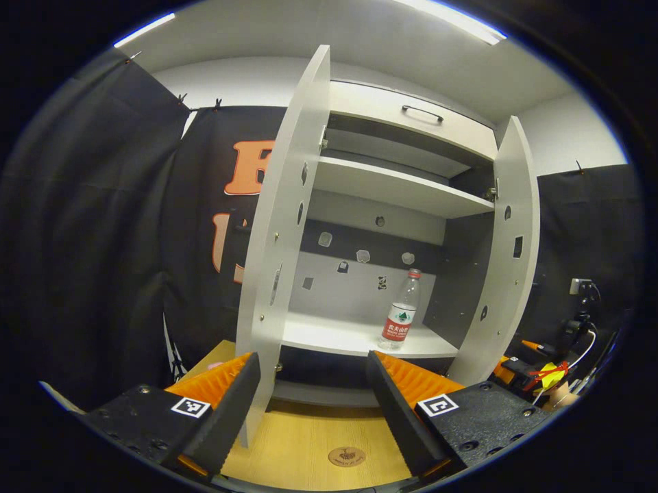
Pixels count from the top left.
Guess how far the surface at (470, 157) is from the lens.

49.4 centimetres

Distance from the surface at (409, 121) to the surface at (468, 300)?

55.9 centimetres

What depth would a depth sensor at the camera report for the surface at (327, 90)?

32.8 centimetres

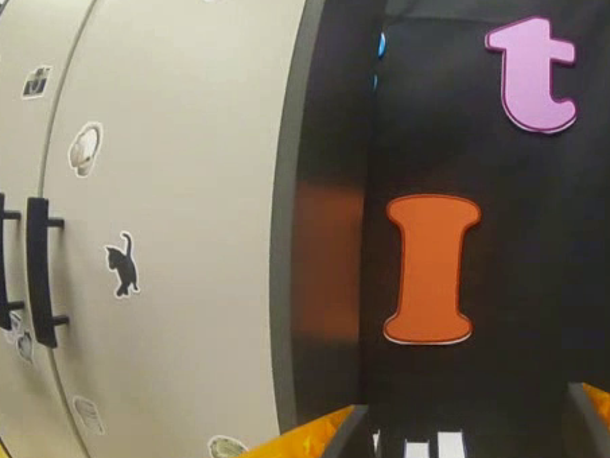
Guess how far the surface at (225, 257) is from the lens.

31.5 centimetres

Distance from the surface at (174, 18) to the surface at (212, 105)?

11.7 centimetres

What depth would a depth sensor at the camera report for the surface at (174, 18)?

33.4 centimetres

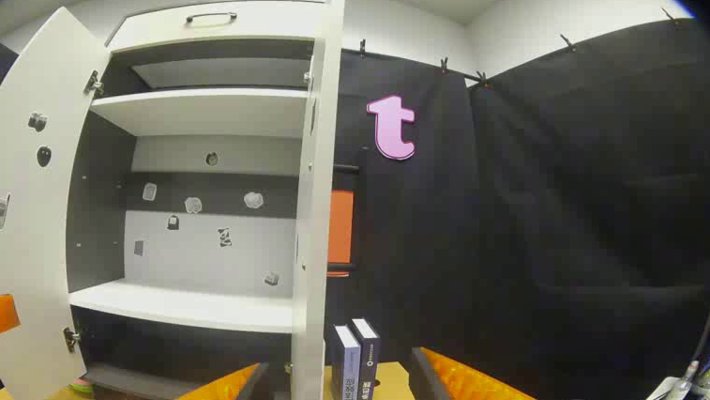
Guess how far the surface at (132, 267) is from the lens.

57.2 centimetres

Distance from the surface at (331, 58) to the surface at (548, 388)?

112.8 centimetres

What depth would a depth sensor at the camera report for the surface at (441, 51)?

134.5 centimetres

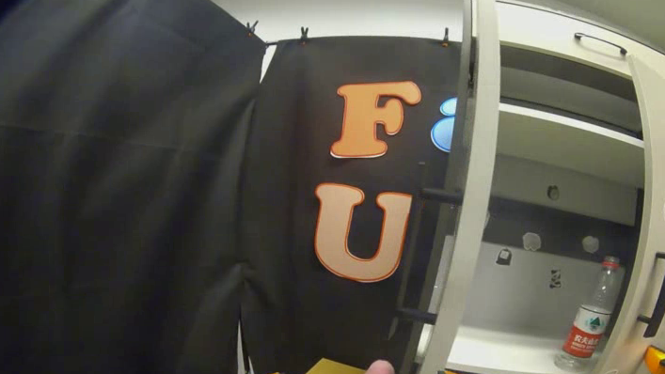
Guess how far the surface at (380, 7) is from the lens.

106.8 centimetres

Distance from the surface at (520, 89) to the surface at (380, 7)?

82.6 centimetres

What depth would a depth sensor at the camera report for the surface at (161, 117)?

69.0 centimetres

